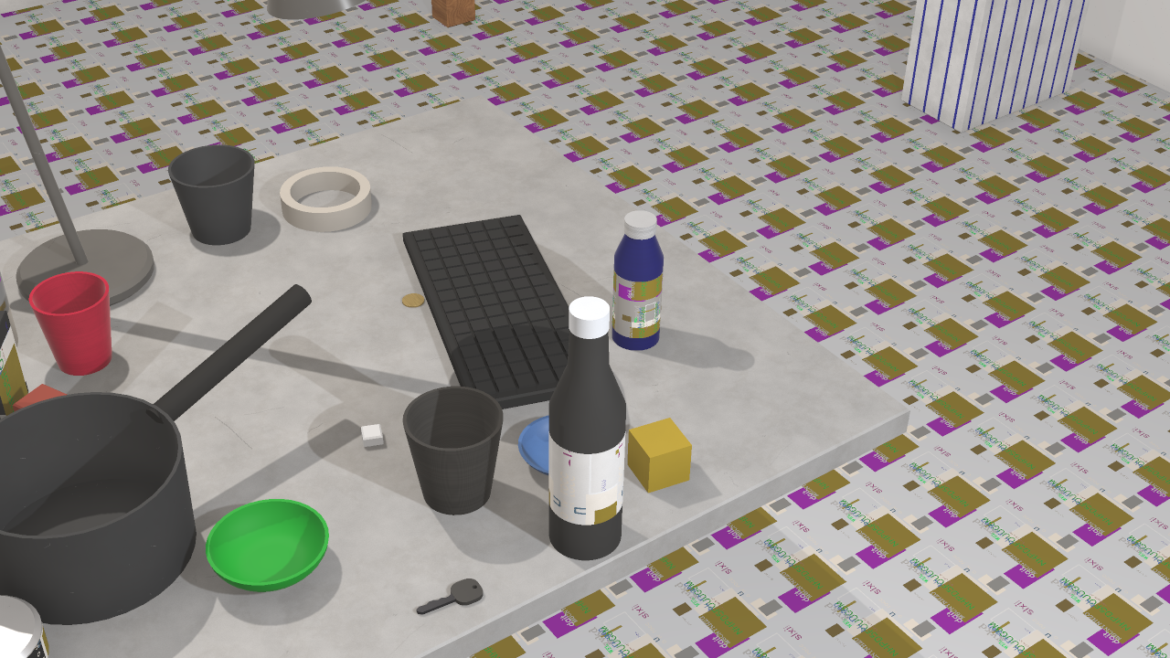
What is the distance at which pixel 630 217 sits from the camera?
1.352m

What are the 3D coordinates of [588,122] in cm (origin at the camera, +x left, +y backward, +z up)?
(-0.8, -351.6, 49.6)

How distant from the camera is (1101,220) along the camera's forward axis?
3191 millimetres

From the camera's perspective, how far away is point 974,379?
2.735 metres

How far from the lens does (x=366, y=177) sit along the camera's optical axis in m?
1.620

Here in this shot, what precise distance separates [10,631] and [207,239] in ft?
1.871

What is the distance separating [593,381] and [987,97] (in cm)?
264.1

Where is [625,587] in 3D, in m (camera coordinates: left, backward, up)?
(-0.064, -2.300, -0.407)

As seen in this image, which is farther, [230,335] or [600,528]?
[230,335]

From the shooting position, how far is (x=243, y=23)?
155.00 inches

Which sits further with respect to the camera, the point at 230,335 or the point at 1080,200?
the point at 1080,200

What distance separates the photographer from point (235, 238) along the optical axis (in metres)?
1.554

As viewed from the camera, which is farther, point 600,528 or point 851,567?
point 851,567

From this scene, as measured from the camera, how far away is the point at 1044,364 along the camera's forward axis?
277.6 centimetres

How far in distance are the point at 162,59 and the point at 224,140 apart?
1.574ft

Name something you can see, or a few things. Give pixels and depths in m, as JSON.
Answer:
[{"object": "block", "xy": [372, 435], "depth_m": 1.291}]

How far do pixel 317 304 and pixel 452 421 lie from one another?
0.289 m

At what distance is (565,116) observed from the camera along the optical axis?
354.0 cm
